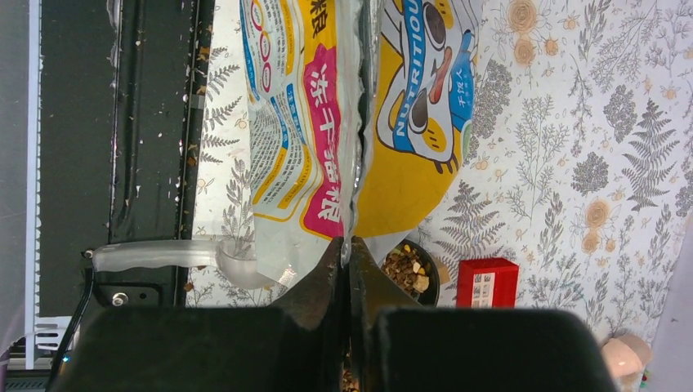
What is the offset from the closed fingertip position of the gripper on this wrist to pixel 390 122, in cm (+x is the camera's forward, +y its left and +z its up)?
(2.5, -2.1, 5.7)

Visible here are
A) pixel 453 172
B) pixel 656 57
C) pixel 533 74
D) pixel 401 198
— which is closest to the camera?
pixel 401 198

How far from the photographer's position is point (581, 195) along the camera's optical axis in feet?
1.573

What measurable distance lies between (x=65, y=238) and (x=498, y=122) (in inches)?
18.92

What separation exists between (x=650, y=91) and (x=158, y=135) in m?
0.615

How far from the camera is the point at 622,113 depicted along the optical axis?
0.471m

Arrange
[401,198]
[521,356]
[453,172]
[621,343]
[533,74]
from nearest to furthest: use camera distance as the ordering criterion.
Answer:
[521,356] → [401,198] → [453,172] → [533,74] → [621,343]

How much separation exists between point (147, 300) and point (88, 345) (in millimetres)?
384

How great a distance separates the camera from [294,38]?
17.0 cm

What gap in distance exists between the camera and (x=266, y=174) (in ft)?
0.713

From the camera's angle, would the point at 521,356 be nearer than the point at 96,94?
Yes

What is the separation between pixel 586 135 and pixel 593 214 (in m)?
0.113

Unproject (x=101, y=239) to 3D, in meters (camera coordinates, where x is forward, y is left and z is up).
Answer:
(0.342, 0.243, -0.039)

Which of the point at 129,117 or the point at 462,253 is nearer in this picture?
the point at 129,117

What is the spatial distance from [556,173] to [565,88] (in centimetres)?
10.8

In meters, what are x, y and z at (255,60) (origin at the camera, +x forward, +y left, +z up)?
(0.222, 0.060, 0.088)

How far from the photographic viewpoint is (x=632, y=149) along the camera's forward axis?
19.14 inches

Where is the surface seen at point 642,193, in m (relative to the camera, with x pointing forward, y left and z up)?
(0.505, -0.423, 0.010)

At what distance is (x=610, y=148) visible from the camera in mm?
477

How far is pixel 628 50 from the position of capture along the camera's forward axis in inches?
17.92

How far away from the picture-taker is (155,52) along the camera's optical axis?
330 mm

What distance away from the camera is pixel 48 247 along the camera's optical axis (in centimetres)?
33.3

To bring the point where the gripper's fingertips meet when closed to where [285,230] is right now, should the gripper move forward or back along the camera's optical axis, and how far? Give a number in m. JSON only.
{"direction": "forward", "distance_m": 0.022}

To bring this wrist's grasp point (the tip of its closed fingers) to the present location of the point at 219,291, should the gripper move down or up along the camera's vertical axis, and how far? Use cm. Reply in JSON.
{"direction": "down", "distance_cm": 8.1}

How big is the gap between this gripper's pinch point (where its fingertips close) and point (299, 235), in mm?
27

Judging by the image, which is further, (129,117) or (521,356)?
(129,117)

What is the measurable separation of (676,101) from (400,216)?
1.827ft
